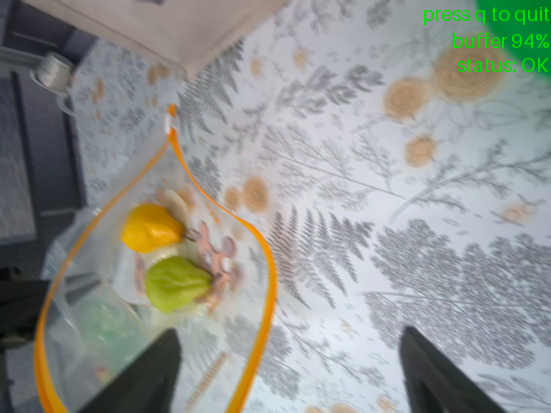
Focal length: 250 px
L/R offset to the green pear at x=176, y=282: 14.6 cm to the left
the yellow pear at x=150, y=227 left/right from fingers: 19.4 cm to the left
